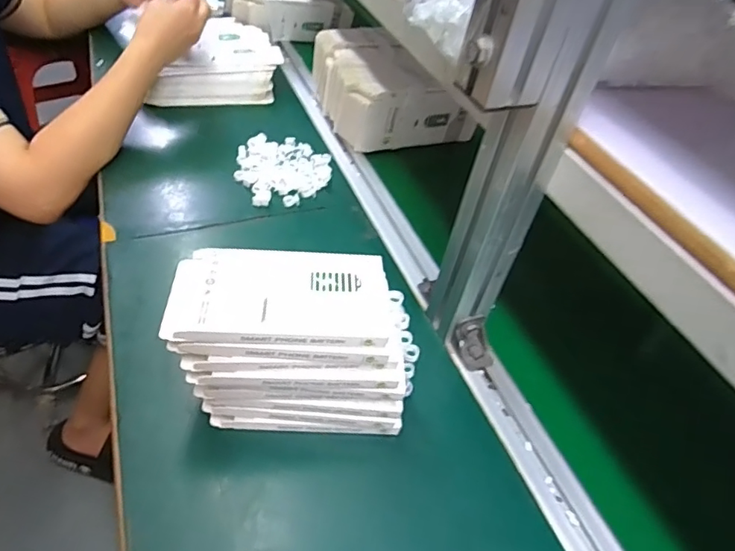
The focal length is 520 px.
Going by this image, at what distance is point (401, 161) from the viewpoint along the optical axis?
705 millimetres

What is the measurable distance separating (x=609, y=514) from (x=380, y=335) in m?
0.273

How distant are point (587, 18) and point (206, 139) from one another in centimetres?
51.0

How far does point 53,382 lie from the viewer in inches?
41.36

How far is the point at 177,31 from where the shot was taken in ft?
2.032

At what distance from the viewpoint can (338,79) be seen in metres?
0.665

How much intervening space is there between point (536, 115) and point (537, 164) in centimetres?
4.4

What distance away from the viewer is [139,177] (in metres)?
0.606

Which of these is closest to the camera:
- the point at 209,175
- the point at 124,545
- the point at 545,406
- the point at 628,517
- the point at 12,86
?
the point at 124,545

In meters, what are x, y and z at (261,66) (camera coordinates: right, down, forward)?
(-0.158, -0.311, 0.747)

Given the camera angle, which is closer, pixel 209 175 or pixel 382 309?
pixel 382 309

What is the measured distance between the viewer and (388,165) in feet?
2.280

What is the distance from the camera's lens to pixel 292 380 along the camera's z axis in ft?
1.228

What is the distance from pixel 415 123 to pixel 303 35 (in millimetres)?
336

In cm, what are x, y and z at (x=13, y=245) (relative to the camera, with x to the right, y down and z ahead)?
(-53.5, -4.5, 74.5)

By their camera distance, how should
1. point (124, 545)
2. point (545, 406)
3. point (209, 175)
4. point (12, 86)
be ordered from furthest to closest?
point (12, 86), point (209, 175), point (545, 406), point (124, 545)

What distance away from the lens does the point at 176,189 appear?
60.0cm

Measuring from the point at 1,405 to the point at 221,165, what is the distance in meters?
0.848

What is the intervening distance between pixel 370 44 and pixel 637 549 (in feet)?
2.086

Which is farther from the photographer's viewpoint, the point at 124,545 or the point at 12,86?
the point at 12,86

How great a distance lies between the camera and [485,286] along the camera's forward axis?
0.468 metres

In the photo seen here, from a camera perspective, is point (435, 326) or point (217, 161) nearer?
point (435, 326)

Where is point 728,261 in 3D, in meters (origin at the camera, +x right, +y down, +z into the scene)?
(0.189, -0.009, 0.293)
